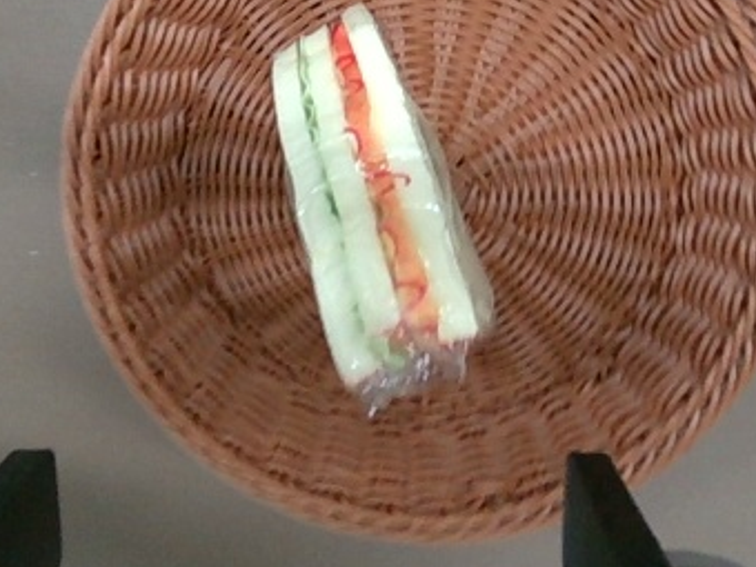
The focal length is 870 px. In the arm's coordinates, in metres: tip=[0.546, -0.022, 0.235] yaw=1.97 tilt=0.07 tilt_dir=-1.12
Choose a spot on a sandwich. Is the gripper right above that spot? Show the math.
Sandwich: pixel (376, 201)
Where the gripper would land: (365, 291)
Error right in the image ≈ 0.002 m
Error up in the image ≈ 0.025 m
Image right, in the arm's axes = (cos(yaw), sin(yaw)) = (cos(1.97), sin(1.97)) = (-0.389, 0.921)
Image up, in the arm's axes = (-sin(yaw), cos(yaw)) = (-0.921, -0.389)
Move = error right · image right + error up · image up = 0.002 · (-0.389, 0.921) + 0.025 · (-0.921, -0.389) = (-0.024, -0.008) m
Target = tip + move = (0.546, -0.022) + (-0.024, -0.008) = (0.522, -0.030) m
Length of the move = √((-0.024)² + (-0.008)²) = 0.025 m
Lined up (within 0.02 m)? 0.025 ≥ 0.02, so no
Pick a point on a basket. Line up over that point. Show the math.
Basket: pixel (643, 201)
Where the gripper would land: (365, 291)
Error right in the image ≈ 0.112 m
Error up in the image ≈ 0.009 m
Image right, in the arm's axes = (cos(yaw), sin(yaw)) = (cos(1.97), sin(1.97)) = (-0.389, 0.921)
Image up, in the arm's axes = (-sin(yaw), cos(yaw)) = (-0.921, -0.389)
Move = error right · image right + error up · image up = 0.112 · (-0.389, 0.921) + 0.009 · (-0.921, -0.389) = (-0.052, 0.100) m
Target = tip + move = (0.546, -0.022) + (-0.052, 0.100) = (0.494, 0.078) m
Length of the move = √((-0.052)² + 0.100²) = 0.113 m
Lined up before the move (within 0.02 m)? 0.113 ≥ 0.02, so no
